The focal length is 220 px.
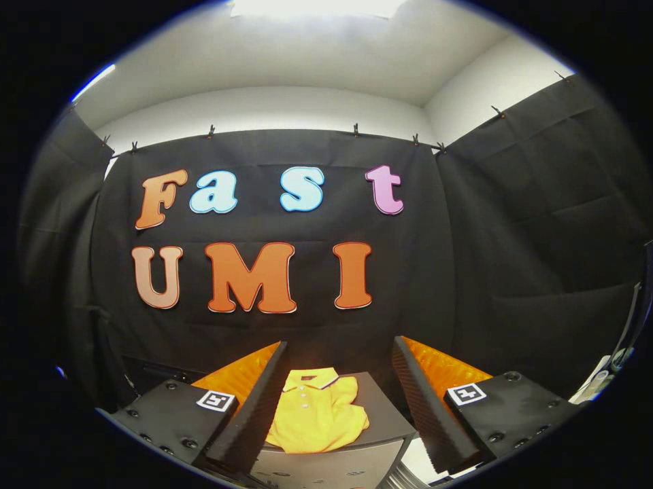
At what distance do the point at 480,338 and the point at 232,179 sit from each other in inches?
67.24

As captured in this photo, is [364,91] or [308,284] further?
[364,91]

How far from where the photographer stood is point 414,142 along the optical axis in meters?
1.383

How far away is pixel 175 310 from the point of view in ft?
2.872

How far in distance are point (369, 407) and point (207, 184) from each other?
1343 mm

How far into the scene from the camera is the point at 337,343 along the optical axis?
981 millimetres

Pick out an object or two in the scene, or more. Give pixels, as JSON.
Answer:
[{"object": "yellow polo shirt", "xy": [316, 412]}, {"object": "lighter panel", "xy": [333, 469]}]

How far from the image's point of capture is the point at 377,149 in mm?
1296

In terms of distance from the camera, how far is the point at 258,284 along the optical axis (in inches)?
38.65

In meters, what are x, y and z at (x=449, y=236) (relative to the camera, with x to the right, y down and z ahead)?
(0.773, -0.060, 1.223)

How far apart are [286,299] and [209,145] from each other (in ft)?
3.853

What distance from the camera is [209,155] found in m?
1.093

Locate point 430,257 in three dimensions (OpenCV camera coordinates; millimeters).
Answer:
(597, 82, 1166)

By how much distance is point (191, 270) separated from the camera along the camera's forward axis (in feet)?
3.080

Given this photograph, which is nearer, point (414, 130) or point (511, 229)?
point (511, 229)

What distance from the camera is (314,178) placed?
1160mm

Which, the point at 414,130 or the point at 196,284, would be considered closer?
the point at 196,284

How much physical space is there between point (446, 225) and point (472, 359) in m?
0.979
